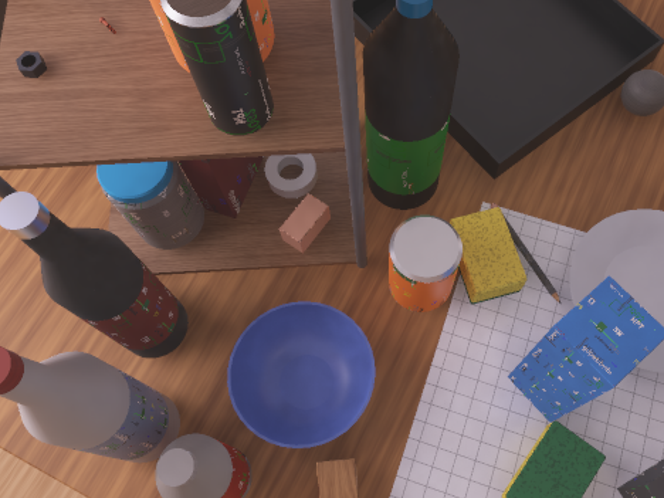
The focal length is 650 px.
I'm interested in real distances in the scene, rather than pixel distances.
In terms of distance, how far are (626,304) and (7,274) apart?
26.77 inches

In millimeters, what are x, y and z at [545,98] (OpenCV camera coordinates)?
(277, -195, 835)

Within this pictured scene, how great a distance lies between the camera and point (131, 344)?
68.4cm

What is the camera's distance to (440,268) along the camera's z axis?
64.4 centimetres

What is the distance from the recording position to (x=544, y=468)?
636 mm

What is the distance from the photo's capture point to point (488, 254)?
0.72 meters

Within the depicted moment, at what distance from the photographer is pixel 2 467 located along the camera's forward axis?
1.36m

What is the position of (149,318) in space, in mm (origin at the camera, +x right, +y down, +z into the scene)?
(-178, 68, 653)

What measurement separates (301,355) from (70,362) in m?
0.27

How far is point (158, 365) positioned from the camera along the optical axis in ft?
2.43

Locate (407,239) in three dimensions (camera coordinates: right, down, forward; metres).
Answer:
(0.077, -0.010, 0.658)

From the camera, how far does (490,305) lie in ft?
2.42

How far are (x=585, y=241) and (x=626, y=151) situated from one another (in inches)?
5.91

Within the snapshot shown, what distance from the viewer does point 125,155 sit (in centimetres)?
54.0

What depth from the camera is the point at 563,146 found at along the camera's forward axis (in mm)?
810

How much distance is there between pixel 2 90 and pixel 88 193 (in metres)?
0.27
